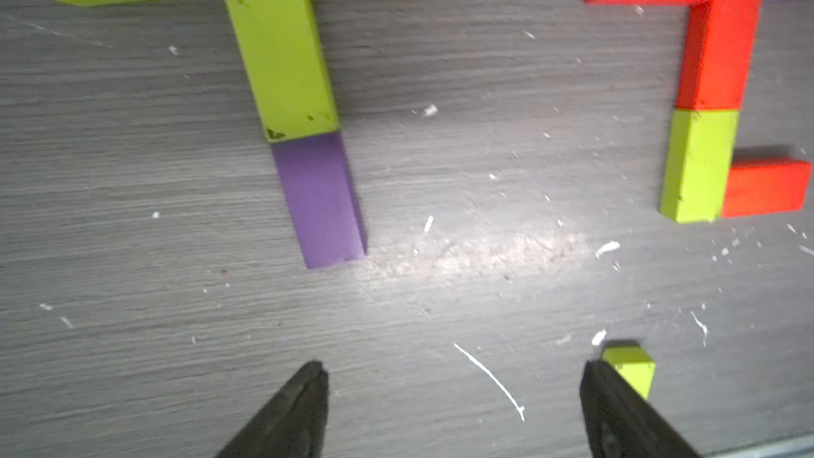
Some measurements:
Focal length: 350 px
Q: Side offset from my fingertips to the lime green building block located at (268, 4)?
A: Estimate: 7.5 centimetres left.
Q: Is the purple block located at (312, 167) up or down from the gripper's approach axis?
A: The gripper should go up.
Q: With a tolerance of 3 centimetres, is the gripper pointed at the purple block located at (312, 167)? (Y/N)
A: N.
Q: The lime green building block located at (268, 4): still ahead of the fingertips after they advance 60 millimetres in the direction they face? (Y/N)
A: Y.
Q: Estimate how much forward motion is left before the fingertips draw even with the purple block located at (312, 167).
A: 8.5 centimetres in the pointing direction.
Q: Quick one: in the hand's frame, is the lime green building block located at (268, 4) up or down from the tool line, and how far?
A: Go 8.6 centimetres up.
